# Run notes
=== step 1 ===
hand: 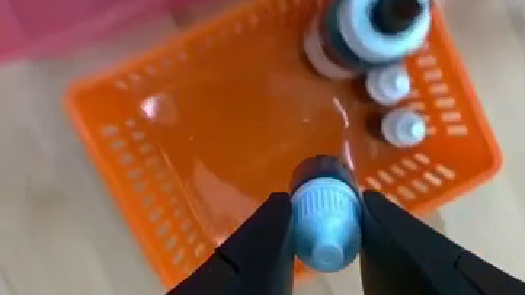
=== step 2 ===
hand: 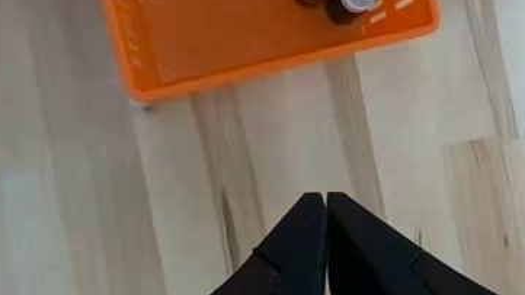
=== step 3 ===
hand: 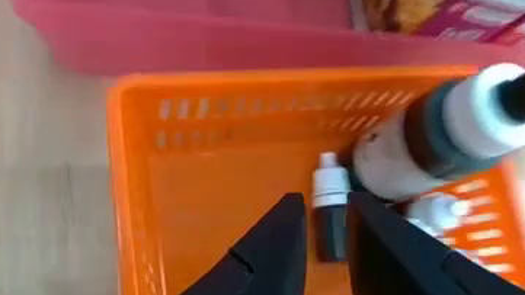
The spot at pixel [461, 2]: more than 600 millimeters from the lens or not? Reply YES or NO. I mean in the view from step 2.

NO.

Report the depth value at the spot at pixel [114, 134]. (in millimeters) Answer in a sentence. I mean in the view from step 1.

Along the camera's viewing axis, the spot at pixel [114, 134] is 204 millimeters out.

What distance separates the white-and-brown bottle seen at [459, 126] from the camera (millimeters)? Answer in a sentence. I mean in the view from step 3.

The range from the camera to the white-and-brown bottle seen at [459, 126] is 147 millimeters.

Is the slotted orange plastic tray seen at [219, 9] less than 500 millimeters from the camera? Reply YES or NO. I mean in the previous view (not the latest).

YES.

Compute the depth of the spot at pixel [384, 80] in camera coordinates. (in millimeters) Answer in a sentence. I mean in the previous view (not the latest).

From the look of it, the spot at pixel [384, 80] is 282 millimeters from the camera.

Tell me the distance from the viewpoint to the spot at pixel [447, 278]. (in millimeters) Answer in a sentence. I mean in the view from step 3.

The distance between the lens and the spot at pixel [447, 278] is 65 millimeters.

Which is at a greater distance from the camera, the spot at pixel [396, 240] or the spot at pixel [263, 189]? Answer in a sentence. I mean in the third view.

Comparing how far the spot at pixel [396, 240] and the spot at pixel [263, 189] are from the camera, the farther is the spot at pixel [263, 189].

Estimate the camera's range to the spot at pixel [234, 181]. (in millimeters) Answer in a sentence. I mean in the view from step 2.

From the lens, the spot at pixel [234, 181] is about 267 millimeters away.

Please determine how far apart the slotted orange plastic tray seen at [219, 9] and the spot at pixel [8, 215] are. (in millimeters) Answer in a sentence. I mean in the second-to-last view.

From the slotted orange plastic tray seen at [219, 9] to the spot at pixel [8, 215] it is 154 millimeters.

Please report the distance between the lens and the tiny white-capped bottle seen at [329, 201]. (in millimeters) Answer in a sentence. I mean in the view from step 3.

The depth of the tiny white-capped bottle seen at [329, 201] is 203 millimeters.

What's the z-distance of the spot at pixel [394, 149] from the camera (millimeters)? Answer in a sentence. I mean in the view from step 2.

The estimated depth of the spot at pixel [394, 149] from the camera is 282 millimeters.

